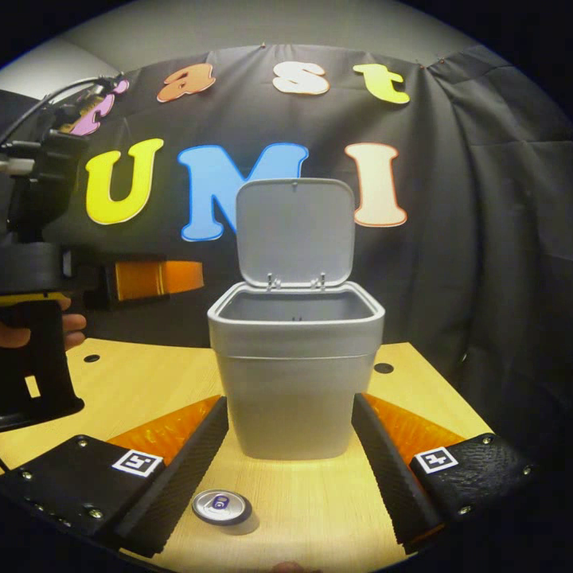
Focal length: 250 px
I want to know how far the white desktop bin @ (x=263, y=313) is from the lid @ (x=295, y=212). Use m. In the real scene, the white desktop bin @ (x=263, y=313) and the lid @ (x=295, y=212) are separated by 0.19 m, point to point.
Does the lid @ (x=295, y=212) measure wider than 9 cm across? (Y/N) Y
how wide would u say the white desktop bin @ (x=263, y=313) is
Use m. The white desktop bin @ (x=263, y=313) measures 0.18 m across.
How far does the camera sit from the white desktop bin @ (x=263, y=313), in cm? Measured from the camera, the white desktop bin @ (x=263, y=313) is 42 cm away.
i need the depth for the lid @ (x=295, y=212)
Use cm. The distance from the camera to the lid @ (x=295, y=212) is 38 cm.
